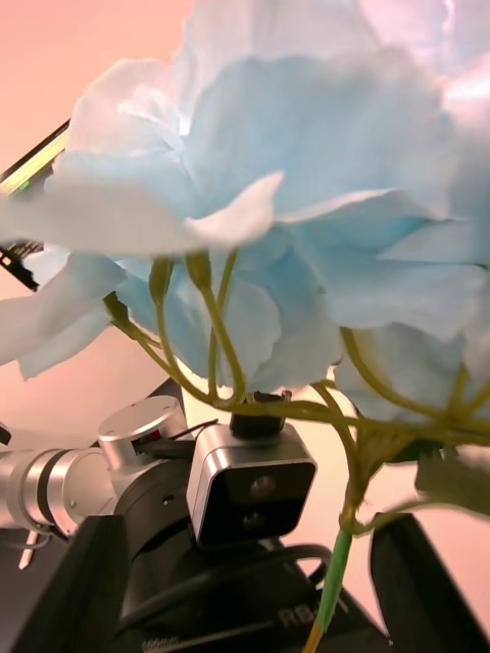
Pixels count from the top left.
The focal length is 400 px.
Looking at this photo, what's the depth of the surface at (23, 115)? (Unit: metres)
1.96 m.

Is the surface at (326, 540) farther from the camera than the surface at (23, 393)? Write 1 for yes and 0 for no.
0

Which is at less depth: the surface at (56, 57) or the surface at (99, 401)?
The surface at (56, 57).

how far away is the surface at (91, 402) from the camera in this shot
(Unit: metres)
2.71 m.

